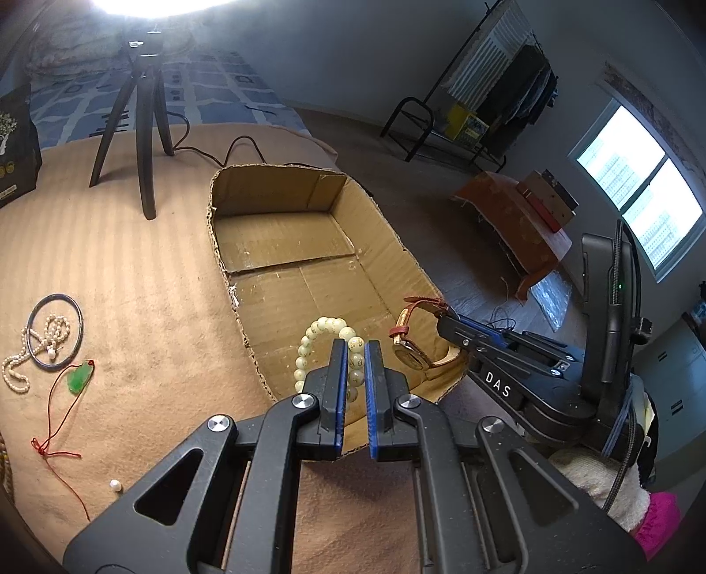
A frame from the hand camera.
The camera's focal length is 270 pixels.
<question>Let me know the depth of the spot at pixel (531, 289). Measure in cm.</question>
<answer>138.4 centimeters</answer>
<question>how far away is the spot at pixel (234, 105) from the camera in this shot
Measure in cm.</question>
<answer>48.2 centimeters</answer>
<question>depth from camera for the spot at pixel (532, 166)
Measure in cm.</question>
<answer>232.1 centimeters</answer>
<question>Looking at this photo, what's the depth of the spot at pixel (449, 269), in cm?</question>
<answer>105.8 centimeters</answer>
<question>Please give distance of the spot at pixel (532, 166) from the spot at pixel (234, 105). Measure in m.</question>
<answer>3.007 meters</answer>
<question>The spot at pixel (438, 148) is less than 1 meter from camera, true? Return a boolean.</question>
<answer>false</answer>
